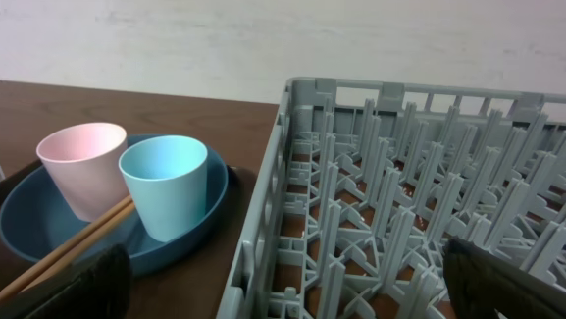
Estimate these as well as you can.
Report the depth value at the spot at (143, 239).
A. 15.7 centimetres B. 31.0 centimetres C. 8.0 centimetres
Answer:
B.
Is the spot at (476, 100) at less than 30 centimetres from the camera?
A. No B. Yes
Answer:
A.
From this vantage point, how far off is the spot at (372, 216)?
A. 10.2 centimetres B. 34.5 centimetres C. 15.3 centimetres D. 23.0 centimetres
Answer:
B.
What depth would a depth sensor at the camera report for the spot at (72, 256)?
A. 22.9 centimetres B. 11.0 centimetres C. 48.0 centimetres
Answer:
A.
